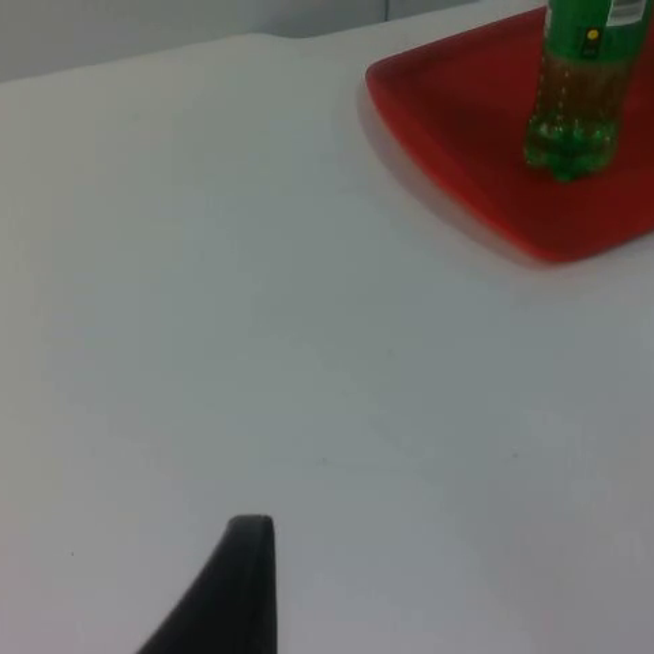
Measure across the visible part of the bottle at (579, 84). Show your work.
True size ≈ 5.4 cm
Edge pixels: (540, 78), (625, 93)
Size in pixels = sqrt((625 - 540)^2 + (93 - 78)^2) = 86 px
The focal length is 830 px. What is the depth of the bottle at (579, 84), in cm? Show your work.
Distance from the camera = focal length * true size / size in pixels = 830 * 5.4 / 86 = 52.1 cm
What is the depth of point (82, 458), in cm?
46.2
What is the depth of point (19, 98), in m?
0.694
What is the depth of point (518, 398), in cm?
47.4
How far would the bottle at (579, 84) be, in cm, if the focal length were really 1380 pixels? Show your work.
Distance from the camera = focal length * true size / size in pixels = 1380 * 5.4 / 86 = 86.7 cm
